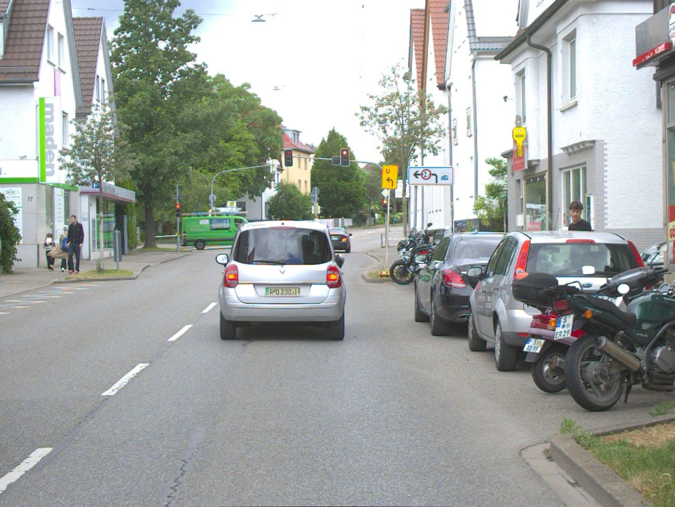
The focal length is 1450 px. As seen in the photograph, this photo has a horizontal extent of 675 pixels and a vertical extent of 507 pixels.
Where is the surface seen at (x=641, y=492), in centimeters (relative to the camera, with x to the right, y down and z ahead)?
(163, 128, 780)

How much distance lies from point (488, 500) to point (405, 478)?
83cm

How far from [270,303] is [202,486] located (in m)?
9.66

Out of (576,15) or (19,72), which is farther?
(19,72)

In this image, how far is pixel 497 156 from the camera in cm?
5046

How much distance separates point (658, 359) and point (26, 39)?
44400mm

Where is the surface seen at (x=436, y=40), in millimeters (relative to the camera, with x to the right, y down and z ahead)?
(5264, -11229, 76961)

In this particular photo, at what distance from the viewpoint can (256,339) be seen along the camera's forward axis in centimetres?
1932

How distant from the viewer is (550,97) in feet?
124

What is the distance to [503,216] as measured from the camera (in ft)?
159

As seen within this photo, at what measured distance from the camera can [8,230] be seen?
40.1m

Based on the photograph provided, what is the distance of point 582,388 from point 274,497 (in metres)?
3.89

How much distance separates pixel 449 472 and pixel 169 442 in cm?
220

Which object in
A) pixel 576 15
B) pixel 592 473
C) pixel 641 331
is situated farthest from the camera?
pixel 576 15

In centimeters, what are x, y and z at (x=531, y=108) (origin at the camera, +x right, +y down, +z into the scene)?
(542, -403, 4047)

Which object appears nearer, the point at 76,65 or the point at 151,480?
the point at 151,480

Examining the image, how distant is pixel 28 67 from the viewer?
5183cm

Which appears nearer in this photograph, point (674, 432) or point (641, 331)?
point (674, 432)

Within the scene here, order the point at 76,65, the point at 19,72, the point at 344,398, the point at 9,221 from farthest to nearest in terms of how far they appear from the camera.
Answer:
the point at 76,65
the point at 19,72
the point at 9,221
the point at 344,398

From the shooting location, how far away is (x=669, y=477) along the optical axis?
8.03 m

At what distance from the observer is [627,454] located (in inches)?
353

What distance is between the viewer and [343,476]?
8903mm

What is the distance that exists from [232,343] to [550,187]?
23.4 meters
